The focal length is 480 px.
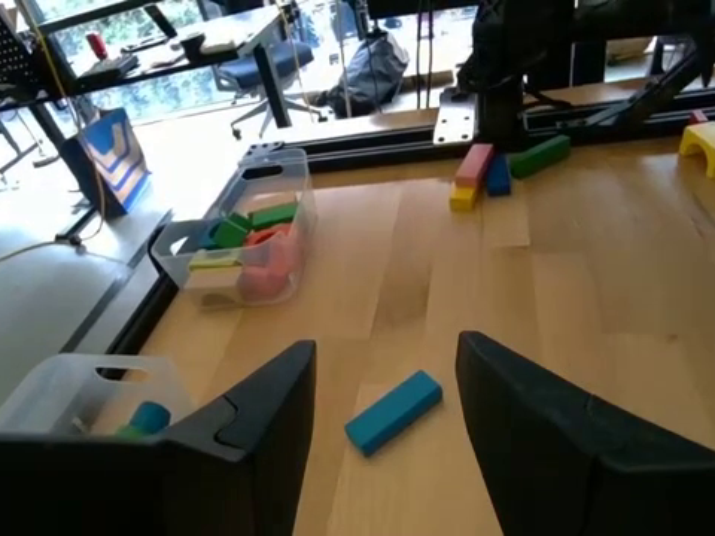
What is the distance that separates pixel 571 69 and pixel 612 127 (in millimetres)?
352

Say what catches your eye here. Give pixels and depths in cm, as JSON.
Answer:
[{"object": "blue block", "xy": [393, 413], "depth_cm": 35.3}]

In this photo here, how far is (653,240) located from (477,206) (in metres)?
0.172

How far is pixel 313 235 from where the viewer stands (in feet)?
1.890

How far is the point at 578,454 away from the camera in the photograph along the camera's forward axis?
6.2 centimetres

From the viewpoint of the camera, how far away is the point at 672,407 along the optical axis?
13.07 inches

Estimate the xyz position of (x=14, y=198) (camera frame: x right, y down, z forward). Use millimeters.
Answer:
(-2453, -495, 3257)

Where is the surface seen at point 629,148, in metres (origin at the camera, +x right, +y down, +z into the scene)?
(0.312, -0.138, 0.576)

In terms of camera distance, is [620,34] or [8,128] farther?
[8,128]

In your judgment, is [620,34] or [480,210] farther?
[620,34]

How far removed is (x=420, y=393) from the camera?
0.361 metres

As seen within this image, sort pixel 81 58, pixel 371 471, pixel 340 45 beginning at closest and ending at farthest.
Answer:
pixel 371 471 < pixel 81 58 < pixel 340 45

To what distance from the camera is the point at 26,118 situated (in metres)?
3.410

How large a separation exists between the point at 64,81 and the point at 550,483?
2409 millimetres

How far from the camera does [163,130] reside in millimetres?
3540

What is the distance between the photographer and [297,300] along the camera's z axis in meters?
0.494

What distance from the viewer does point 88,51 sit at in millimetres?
2343

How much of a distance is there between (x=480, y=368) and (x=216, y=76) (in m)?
3.333
